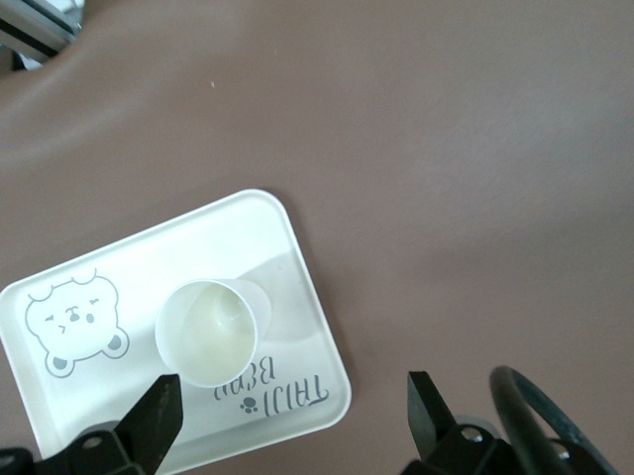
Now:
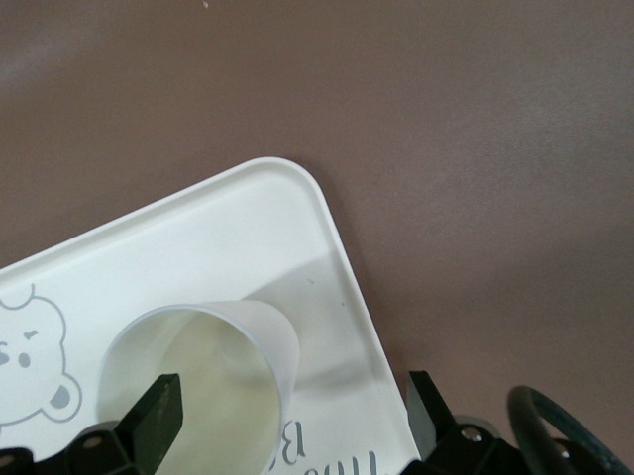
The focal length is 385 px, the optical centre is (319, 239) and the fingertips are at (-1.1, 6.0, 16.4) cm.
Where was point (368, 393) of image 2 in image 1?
[314, 339]
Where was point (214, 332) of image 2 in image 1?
[218, 298]
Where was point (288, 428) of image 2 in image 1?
[264, 361]
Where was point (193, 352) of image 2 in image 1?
[205, 310]
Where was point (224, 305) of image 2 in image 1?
[226, 281]
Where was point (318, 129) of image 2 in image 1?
[285, 171]
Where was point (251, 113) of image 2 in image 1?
[242, 159]
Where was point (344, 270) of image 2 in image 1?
[299, 262]
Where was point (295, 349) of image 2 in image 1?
[268, 309]
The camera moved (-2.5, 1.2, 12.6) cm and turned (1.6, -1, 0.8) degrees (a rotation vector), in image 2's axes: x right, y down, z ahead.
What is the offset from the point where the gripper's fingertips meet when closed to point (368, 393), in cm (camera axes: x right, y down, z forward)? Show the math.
Match in image 1: (314, 339)
Lens distortion: small
With the camera's turn undone = (314, 339) rotated by (-1.6, 1, -0.8) degrees = (322, 351)
Parallax in x = 322 - 368 = -46 px
Pixels from centre = 322 - 319 = 3 px
Depth = (focal length * move right - pixels from centre * move ahead) / parallax = (385 * (-2.5) - 3 * 12.6) / (-46) = (-962.5 - 37.8) / (-46) = -1000.3 / (-46) = 21.7 cm
Right of the camera = (x - centre x) * depth / focal length = (368 - 319) * 21.7 / 385 = 2.8 cm
Down from the camera = (y - centre y) * depth / focal length = (393 - 239) * 21.7 / 385 = 8.7 cm
Offset = (right, down, depth) - fingertips = (2.8, 8.7, 21.7) - (-1.1, 6.0, 16.4) = (3.9, 2.7, 5.3) cm
If I closed now, would that point be between the fingertips? no
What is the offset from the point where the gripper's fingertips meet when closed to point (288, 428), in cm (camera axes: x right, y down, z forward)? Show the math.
Match in image 1: (264, 361)
Lens distortion: small
With the camera's turn undone = (264, 361) rotated by (-1.6, 1, -0.8) degrees = (272, 373)
Parallax in y = 373 - 428 = -55 px
Pixels from centre = 373 - 239 = 134 px
Depth = (focal length * move down - pixels from centre * move ahead) / parallax = (385 * 1.2 - 134 * 12.6) / (-55) = (462 - 1688.4) / (-55) = -1226.4 / (-55) = 22.3 cm
Right of the camera ≈ -1.8 cm
Down from the camera ≈ 11.2 cm
Offset = (right, down, depth) - fingertips = (-1.8, 11.2, 22.3) - (-1.1, 6.0, 16.4) = (-0.7, 5.2, 5.9) cm
If I closed now, would that point be between the fingertips? no
